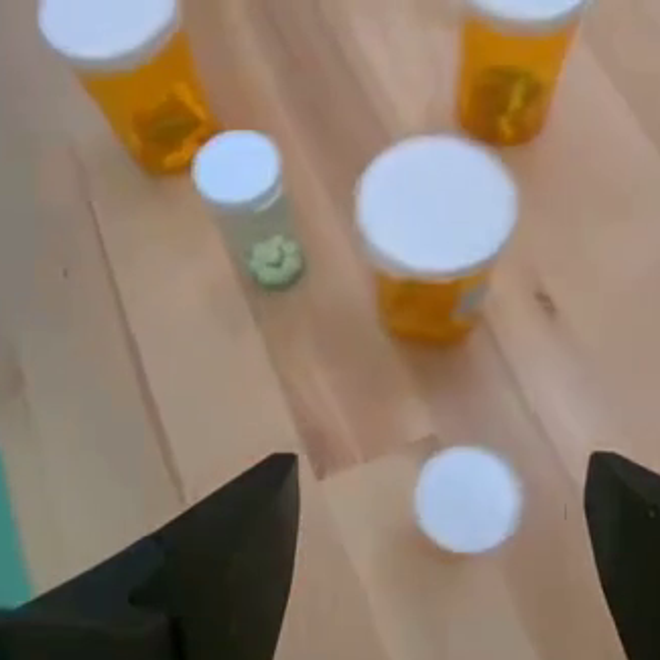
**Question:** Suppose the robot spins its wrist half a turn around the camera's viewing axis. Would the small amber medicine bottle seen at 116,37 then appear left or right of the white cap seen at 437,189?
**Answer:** right

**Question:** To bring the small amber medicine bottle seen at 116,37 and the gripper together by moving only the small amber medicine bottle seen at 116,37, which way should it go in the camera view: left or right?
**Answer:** right

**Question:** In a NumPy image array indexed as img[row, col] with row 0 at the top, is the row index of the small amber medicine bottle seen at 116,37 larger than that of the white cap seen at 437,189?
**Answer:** no

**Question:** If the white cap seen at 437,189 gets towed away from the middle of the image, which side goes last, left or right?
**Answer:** left

